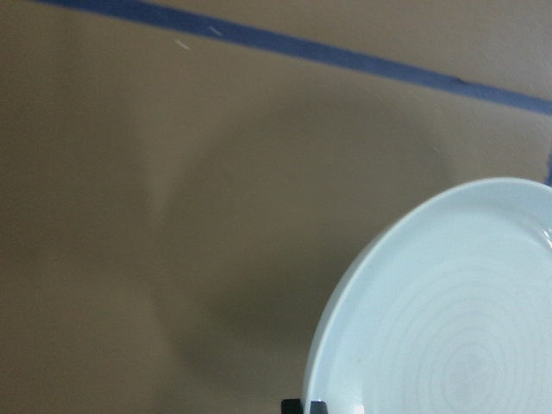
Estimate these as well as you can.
(1) What is the distance between the camera and the point at x=404, y=192? (Unit: inches) No need to be exact.
Solution: 9
(2) By what amount is the point at x=194, y=394 deeper than the point at x=383, y=240? (Unit: inches) No need to be exact.
Solution: 2
(3) Say the depth of the point at x=245, y=45. (Unit: inches) No need to be exact.
Solution: 8
(4) Give an estimate of the distance between the point at x=404, y=192 and the point at x=21, y=250. (Unit: inches) No need to be exact.
Solution: 8
(5) Which is closer to the camera if you compare the point at x=21, y=250 and the point at x=203, y=347?
Solution: point at x=21, y=250
(6) Give me the depth of the point at x=40, y=166. (Unit: inches) No need to be exact.
Solution: 7
